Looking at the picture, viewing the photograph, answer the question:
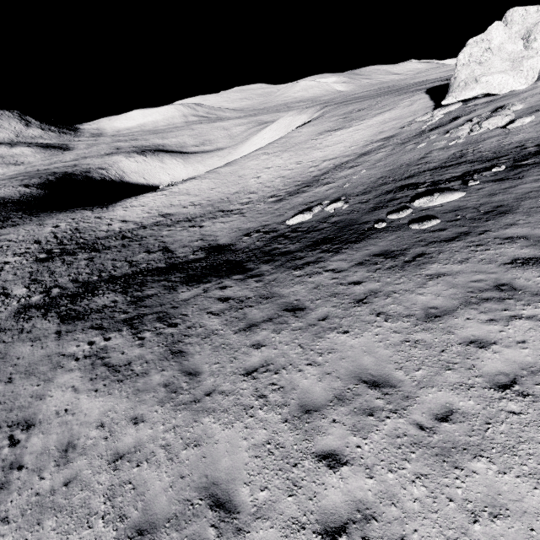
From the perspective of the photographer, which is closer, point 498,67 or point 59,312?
point 59,312

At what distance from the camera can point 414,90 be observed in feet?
161

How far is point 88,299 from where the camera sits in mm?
18672

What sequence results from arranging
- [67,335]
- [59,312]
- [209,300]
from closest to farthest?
1. [209,300]
2. [67,335]
3. [59,312]

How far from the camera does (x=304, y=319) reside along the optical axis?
9203 mm

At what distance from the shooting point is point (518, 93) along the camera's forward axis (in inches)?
940

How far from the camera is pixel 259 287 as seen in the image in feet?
40.9

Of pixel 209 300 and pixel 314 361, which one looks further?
pixel 209 300

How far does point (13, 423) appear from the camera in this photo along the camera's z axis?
9.94 metres

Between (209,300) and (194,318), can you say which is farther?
(209,300)

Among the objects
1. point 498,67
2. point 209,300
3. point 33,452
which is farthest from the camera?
point 498,67

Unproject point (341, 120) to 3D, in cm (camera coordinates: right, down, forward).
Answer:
(1262, -2650, 4778)

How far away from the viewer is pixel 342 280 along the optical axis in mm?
10258

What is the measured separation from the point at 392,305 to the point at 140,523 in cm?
810

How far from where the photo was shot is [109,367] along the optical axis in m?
11.1

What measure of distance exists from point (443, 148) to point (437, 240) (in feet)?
47.1

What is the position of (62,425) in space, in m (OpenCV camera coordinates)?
(-6.99, 5.23, 9.08)

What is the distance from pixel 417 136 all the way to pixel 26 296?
37.5 m

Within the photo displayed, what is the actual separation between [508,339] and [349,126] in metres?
43.9

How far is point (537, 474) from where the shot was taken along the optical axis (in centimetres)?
419

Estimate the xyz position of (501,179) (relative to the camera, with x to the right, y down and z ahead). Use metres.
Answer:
(10.77, -4.22, 12.55)

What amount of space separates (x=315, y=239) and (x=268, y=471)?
11415mm

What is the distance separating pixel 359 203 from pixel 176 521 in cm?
1727
